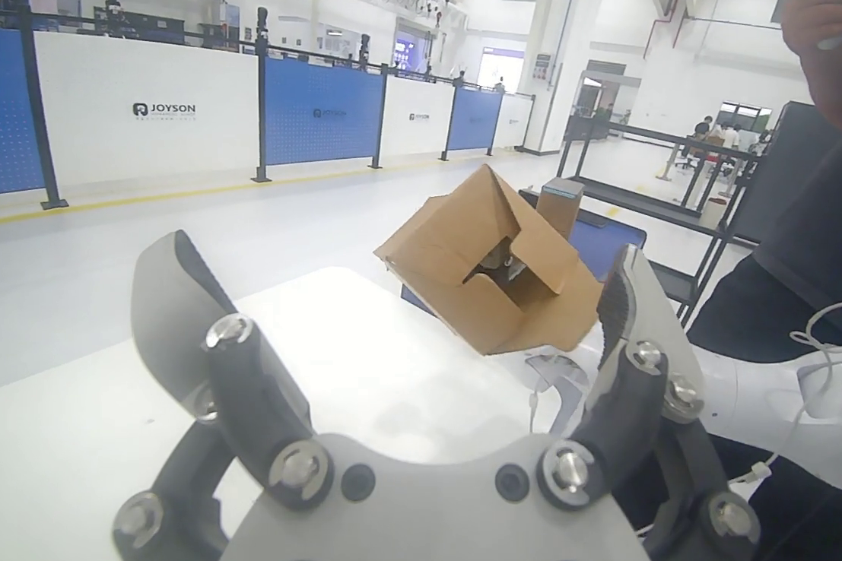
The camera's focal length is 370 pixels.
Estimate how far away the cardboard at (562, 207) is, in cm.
75.8
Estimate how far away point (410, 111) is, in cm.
443.1
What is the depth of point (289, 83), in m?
3.262
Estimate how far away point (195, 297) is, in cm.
7.8
